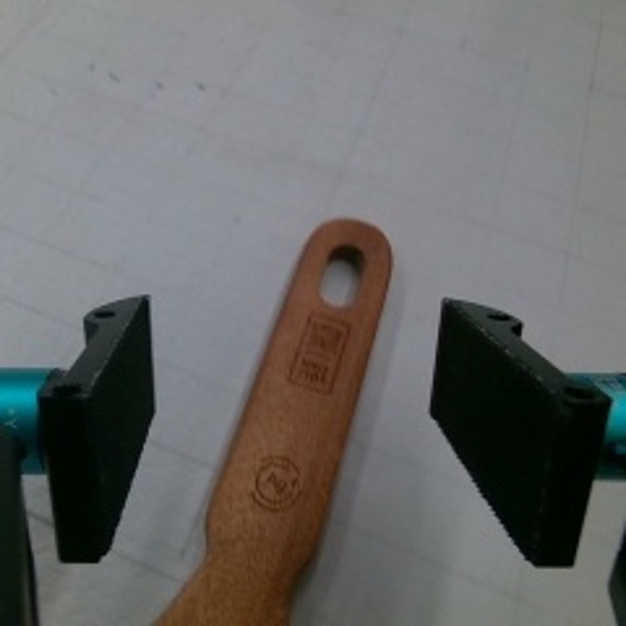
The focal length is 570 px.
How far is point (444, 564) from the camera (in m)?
0.13
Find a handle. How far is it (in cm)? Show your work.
Location: (272, 496)
Endpoints: (244, 415), (339, 452)
Apparent size = √((339 − 244)² + (452 − 415)²) = 102 px
Real size ≈ 2.4 cm
Depth = focal length × real size / apparent size = 570 × 2.4 / 102 = 13.4 cm
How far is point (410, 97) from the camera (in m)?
0.20
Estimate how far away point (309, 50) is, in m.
0.21
